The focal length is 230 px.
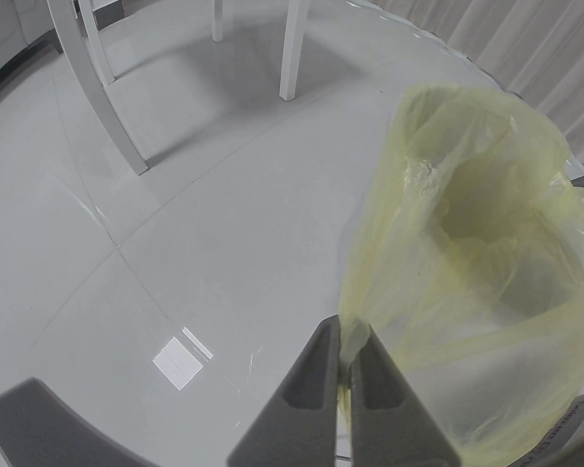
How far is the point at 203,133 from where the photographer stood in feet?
1.330

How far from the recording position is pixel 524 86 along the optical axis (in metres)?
0.595

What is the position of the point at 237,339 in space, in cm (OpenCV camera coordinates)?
(-7.4, 13.9, 29.1)

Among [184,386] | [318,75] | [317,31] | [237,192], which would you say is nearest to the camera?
[184,386]

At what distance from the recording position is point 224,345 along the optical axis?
0.287 meters

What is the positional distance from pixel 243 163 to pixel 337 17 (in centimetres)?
94.2

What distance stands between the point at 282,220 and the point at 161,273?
0.639 ft

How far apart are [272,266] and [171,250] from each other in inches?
5.99

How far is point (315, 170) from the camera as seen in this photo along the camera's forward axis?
1.291 feet

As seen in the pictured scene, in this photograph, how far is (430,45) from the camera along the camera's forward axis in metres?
0.746

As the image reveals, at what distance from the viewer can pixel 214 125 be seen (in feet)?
1.360

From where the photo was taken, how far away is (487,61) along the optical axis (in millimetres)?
647

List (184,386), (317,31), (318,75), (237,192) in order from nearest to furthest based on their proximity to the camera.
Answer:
(184,386)
(237,192)
(318,75)
(317,31)

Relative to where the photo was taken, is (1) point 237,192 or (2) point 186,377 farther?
(1) point 237,192

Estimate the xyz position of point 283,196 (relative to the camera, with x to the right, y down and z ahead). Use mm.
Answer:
(-15, -61, 371)

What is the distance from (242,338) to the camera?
292 mm

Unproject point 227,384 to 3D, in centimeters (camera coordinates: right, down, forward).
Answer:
(-8.9, 19.6, 26.8)

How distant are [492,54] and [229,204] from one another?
1.359 m

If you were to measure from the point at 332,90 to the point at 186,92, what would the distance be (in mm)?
356

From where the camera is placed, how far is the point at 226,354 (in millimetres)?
283

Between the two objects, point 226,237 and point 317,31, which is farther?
point 317,31

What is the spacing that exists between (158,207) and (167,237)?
0.055 m
